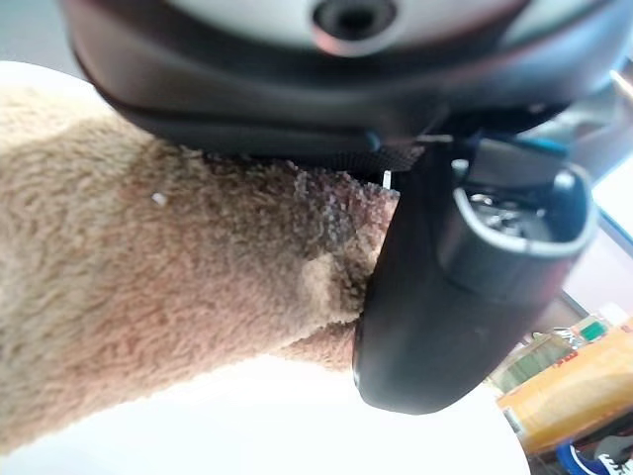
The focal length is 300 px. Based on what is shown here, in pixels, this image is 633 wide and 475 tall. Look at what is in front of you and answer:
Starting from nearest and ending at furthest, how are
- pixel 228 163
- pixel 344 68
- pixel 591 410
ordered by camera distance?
pixel 344 68 → pixel 228 163 → pixel 591 410

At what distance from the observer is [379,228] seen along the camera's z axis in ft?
0.27

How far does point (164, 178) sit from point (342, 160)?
1.54 inches

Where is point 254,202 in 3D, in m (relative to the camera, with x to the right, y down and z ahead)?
(-0.018, -0.010, 0.068)

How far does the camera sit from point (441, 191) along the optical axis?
5.3 cm

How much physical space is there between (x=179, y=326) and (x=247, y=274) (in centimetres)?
1.8

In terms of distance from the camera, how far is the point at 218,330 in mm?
67

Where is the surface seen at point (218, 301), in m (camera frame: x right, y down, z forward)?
(-0.026, 0.012, 0.067)

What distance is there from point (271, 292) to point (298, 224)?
18mm

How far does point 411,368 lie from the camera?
0.07 metres

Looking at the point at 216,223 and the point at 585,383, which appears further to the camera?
the point at 585,383

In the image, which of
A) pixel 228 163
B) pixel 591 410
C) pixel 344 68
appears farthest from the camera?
pixel 591 410

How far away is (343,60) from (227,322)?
5.7 cm

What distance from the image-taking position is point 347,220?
79 millimetres

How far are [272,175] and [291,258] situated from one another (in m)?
0.02

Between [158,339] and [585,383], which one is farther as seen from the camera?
[585,383]

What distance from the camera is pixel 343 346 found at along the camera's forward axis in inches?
3.51

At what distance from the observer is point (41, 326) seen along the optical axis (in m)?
0.05

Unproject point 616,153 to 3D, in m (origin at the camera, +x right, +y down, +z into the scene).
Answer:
(0.063, -0.021, 0.067)

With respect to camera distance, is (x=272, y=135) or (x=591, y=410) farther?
(x=591, y=410)

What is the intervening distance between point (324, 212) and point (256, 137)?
2.5cm

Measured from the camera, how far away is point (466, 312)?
0.180 feet

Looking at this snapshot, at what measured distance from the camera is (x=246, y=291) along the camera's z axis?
0.07m
